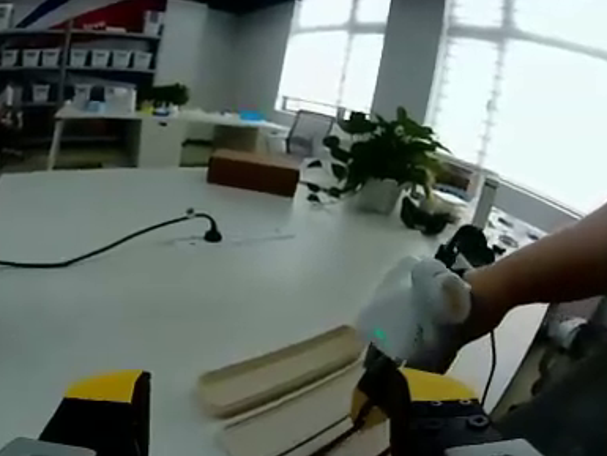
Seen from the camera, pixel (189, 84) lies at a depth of 5.03 m.
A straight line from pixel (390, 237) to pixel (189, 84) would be 5.22 m long.
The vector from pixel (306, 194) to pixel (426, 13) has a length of 2.54 m.
